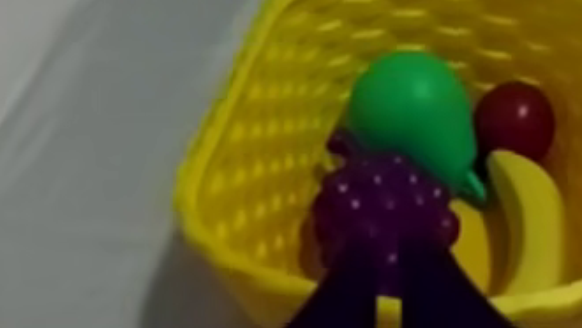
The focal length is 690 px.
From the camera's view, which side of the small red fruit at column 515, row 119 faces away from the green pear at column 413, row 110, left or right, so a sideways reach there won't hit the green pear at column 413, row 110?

Right.

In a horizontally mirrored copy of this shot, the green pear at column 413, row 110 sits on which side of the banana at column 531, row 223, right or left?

Right.

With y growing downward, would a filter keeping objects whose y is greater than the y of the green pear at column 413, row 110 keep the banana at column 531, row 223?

Yes.

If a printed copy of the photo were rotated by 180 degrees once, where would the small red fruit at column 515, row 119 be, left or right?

Left.

